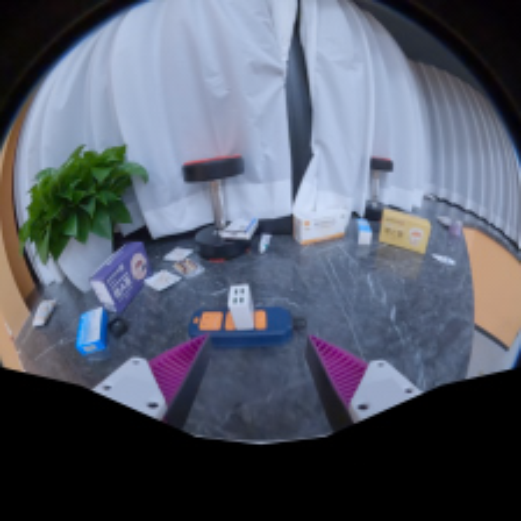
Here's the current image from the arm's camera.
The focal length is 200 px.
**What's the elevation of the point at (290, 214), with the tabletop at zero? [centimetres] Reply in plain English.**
The point at (290, 214) is 7.9cm above the tabletop.

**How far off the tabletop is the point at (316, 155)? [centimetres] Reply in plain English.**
Relative to the tabletop, the height of the point at (316, 155) is 25.9cm.

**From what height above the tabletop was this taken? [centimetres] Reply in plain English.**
The camera is 26.9cm above the tabletop.

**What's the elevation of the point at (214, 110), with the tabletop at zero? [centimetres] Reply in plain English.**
The point at (214, 110) is 40.7cm above the tabletop.

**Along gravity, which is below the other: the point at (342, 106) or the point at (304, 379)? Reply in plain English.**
The one that's lower is the point at (304, 379).

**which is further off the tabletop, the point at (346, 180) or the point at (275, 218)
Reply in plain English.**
The one that's higher is the point at (346, 180).

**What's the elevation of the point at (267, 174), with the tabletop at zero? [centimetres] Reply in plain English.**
The point at (267, 174) is 20.6cm above the tabletop.

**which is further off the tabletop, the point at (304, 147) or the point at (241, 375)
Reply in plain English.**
Of the point at (304, 147) and the point at (241, 375), the point at (304, 147) is higher.

